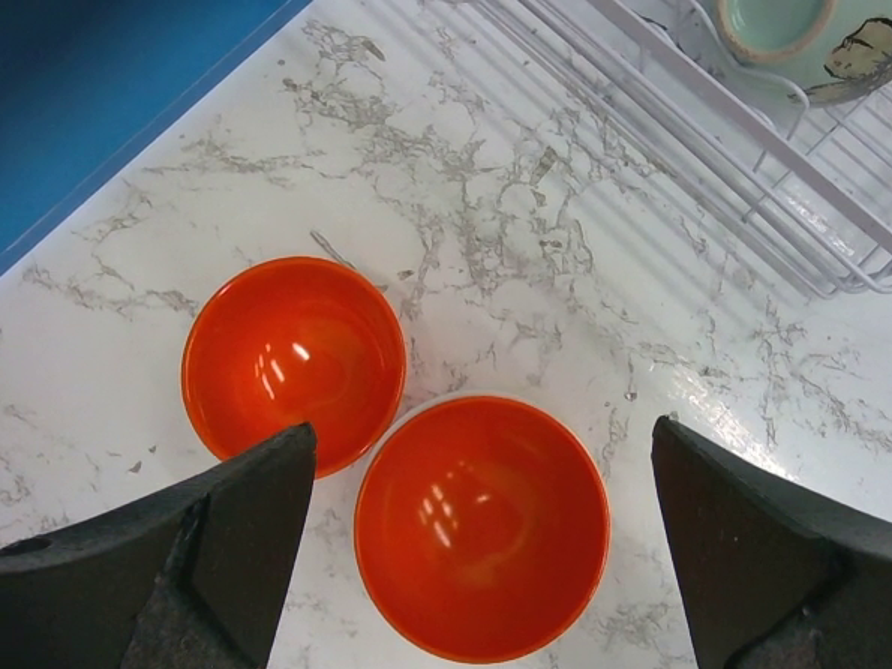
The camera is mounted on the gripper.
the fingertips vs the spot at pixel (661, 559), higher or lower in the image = Higher.
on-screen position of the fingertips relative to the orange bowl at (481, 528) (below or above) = Above.
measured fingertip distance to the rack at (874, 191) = 32.0 centimetres.
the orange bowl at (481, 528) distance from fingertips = 15.1 centimetres.
